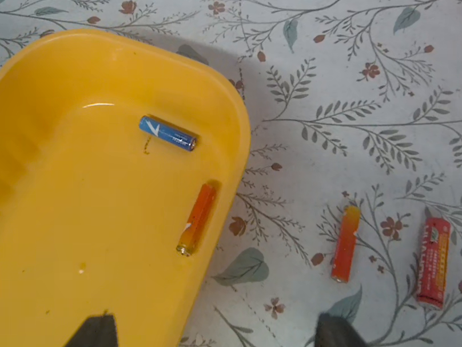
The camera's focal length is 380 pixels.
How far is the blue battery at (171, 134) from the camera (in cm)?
28.5
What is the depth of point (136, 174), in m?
0.275
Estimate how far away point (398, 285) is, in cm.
23.0
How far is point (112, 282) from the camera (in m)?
0.242
